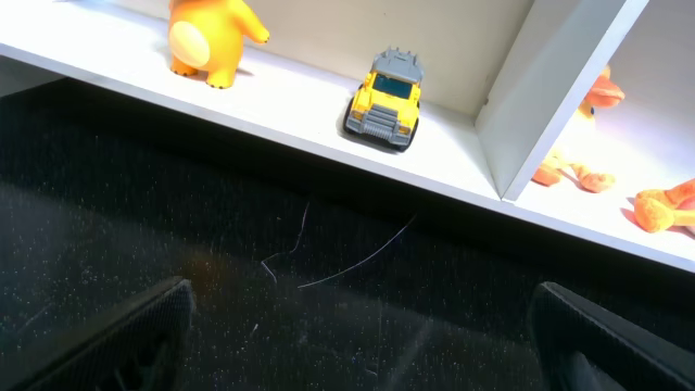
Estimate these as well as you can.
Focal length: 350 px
To line the gripper up with the orange toy at (211,23), it needs to move five inches to the left.
With respect to the fingers, the yellow truck is located on the right.
The axial distance from the jaws to the orange toy at (211,23) is ten inches.
On the wrist cam picture, the orange toy at (211,23) is away from where the fingers aim, vertically, by three inches up.
Along the camera's viewing axis, the yellow truck is eleven inches out.
